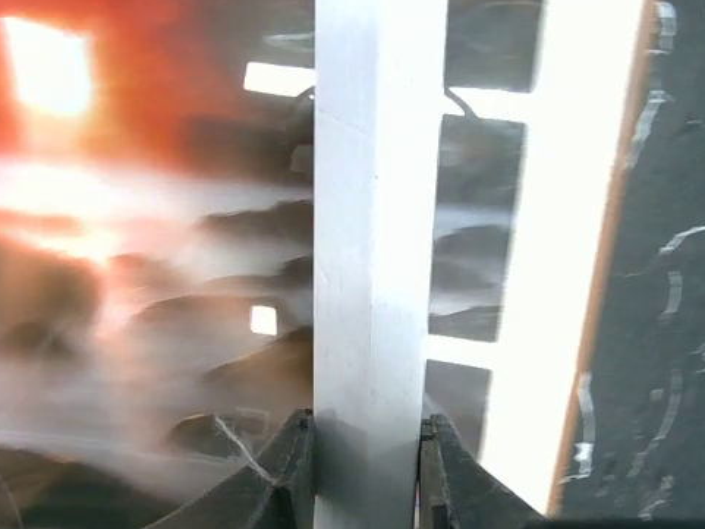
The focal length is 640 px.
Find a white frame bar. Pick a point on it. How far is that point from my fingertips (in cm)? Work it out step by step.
Where the fingertips would meet: pixel (370, 427), depth ≈ 14.9 cm
White frame bar: pixel (378, 30), depth ≈ 10.8 cm
Forward = object depth − fingertip depth = 10.8 − 14.9 = -4.1 cm
Right of the fingertips ≈ 0.4 cm
Down from the fingertips ≈ -7.3 cm
Total distance = √(forward² + right² + down²) = √((-4.1)² + 0.4² + (-7.3)²) = 8.4 cm
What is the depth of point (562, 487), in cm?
22.4
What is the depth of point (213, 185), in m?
0.177
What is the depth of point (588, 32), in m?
0.174
